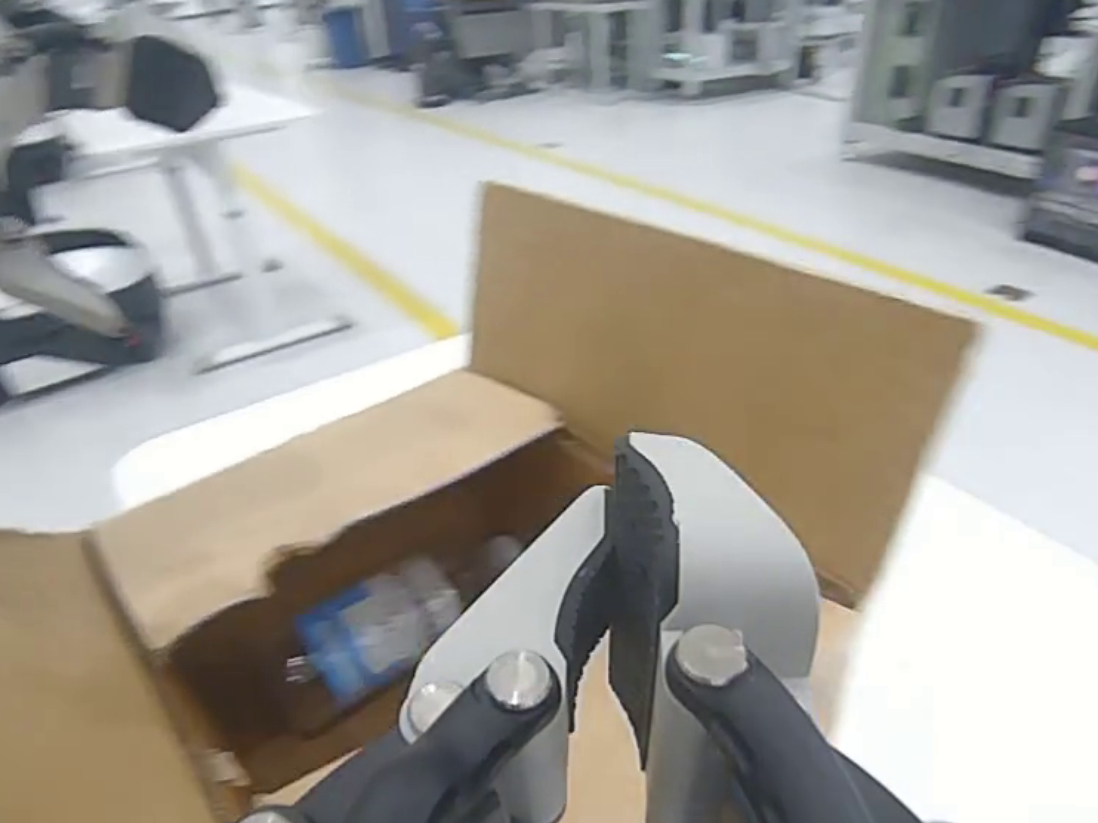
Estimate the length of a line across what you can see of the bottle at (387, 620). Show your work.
Real size ≈ 17.1 cm
Edges: (283, 690), (511, 538)
Apparent size = √((511 - 283)² + (690 - 538)²) = 274 px
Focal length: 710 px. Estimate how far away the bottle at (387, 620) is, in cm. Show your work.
Depth = focal length × real size / apparent size = 710 × 17.1 / 274 = 44.3 cm
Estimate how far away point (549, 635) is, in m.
0.095
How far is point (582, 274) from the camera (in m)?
0.385
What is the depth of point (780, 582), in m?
0.097
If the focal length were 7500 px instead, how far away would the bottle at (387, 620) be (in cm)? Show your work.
Depth = focal length × real size / apparent size = 7500 × 17.1 / 274 = 468.1 cm
